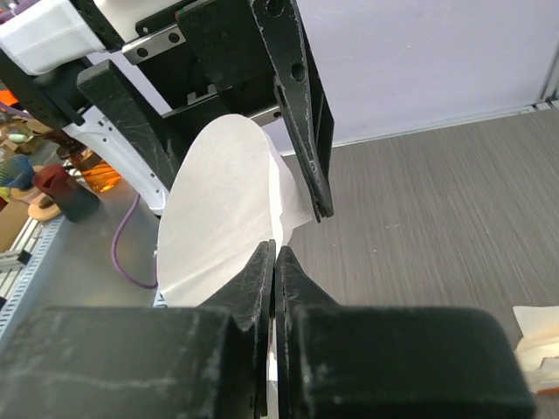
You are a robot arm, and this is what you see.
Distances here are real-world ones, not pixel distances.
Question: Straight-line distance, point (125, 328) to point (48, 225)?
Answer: 1033 millimeters.

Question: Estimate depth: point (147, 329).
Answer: 33 millimeters.

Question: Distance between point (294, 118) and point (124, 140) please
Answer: 397 millimeters.

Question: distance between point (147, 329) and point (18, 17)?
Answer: 445 millimeters.

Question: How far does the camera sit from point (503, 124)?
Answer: 706 millimeters.

